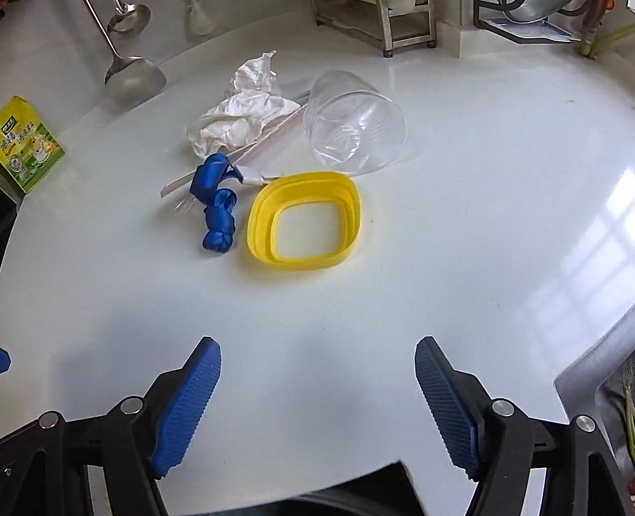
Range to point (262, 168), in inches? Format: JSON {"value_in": 9.9}
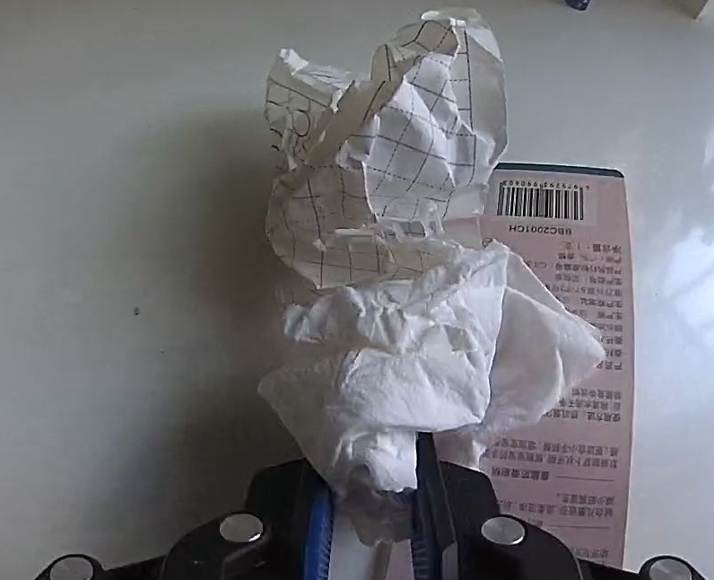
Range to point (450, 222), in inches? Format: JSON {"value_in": 4.6}
